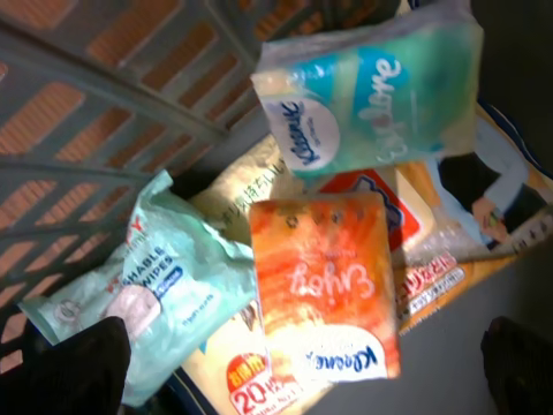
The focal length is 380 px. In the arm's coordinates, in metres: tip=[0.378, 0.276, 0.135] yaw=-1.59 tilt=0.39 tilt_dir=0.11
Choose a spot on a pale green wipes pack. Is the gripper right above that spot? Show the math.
Pale green wipes pack: pixel (144, 287)
Where the gripper would land: (306, 286)
Offset right in the picture ≈ -0.073 m
Offset up in the picture ≈ -0.007 m
Picture right, in the arm's axes = (cos(yaw), sin(yaw)) = (cos(-1.59), sin(-1.59)) = (-0.019, -1.000)
Picture up, in the arm's axes = (-sin(yaw), cos(yaw)) = (1.000, -0.019)
Move = offset right * picture right + offset up * picture up = -0.073 * (-0.019, -1.000) + (-0.007) * (1.000, -0.019) = (-0.006, 0.073) m
Target = tip + move = (0.378, 0.276) + (-0.006, 0.073) = (0.372, 0.349) m
Length of the move = sqrt((-0.006)^2 + 0.073^2) = 0.073 m
Lined up (within 0.02 m)? 0.073 >= 0.02, so no
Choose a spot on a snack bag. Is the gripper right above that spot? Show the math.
Snack bag: pixel (507, 208)
Where the gripper would land: (306, 286)
Offset right in the picture ≈ 0.086 m
Offset up in the picture ≈ 0.029 m
Picture right, in the arm's axes = (cos(yaw), sin(yaw)) = (cos(-1.59), sin(-1.59)) = (-0.019, -1.000)
Picture up, in the arm's axes = (-sin(yaw), cos(yaw)) = (1.000, -0.019)
Move = offset right * picture right + offset up * picture up = 0.086 * (-0.019, -1.000) + 0.029 * (1.000, -0.019) = (0.027, -0.087) m
Target = tip + move = (0.378, 0.276) + (0.027, -0.087) = (0.405, 0.189) m
Length of the move = sqrt(0.027^2 + (-0.087)^2) = 0.091 m
Lined up (within 0.02 m)? 0.091 >= 0.02, so no
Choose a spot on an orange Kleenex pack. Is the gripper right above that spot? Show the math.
Orange Kleenex pack: pixel (323, 283)
Where the gripper would land: (306, 286)
Offset right in the picture ≈ 0.007 m
Offset up in the picture ≈ 0.001 m
Picture right, in the arm's axes = (cos(yaw), sin(yaw)) = (cos(-1.59), sin(-1.59)) = (-0.019, -1.000)
Picture up, in the arm's axes = (-sin(yaw), cos(yaw)) = (1.000, -0.019)
Move = offset right * picture right + offset up * picture up = 0.007 * (-0.019, -1.000) + 0.001 * (1.000, -0.019) = (0.001, -0.007) m
Target = tip + move = (0.378, 0.276) + (0.001, -0.007) = (0.379, 0.269) m
Length of the move = sqrt(0.001^2 + (-0.007)^2) = 0.007 m
Lined up (within 0.02 m)? 0.007 < 0.02, so yes
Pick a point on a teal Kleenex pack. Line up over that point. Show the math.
Teal Kleenex pack: pixel (375, 98)
Where the gripper would land: (306, 286)
Offset right in the picture ≈ 0.024 m
Offset up in the picture ≈ 0.068 m
Picture right, in the arm's axes = (cos(yaw), sin(yaw)) = (cos(-1.59), sin(-1.59)) = (-0.019, -1.000)
Picture up, in the arm's axes = (-sin(yaw), cos(yaw)) = (1.000, -0.019)
Move = offset right * picture right + offset up * picture up = 0.024 * (-0.019, -1.000) + 0.068 * (1.000, -0.019) = (0.068, -0.025) m
Target = tip + move = (0.378, 0.276) + (0.068, -0.025) = (0.446, 0.251) m
Length of the move = sqrt(0.068^2 + (-0.025)^2) = 0.072 m
Lined up to begin with (within 0.02 m)? 0.072 >= 0.02, so no
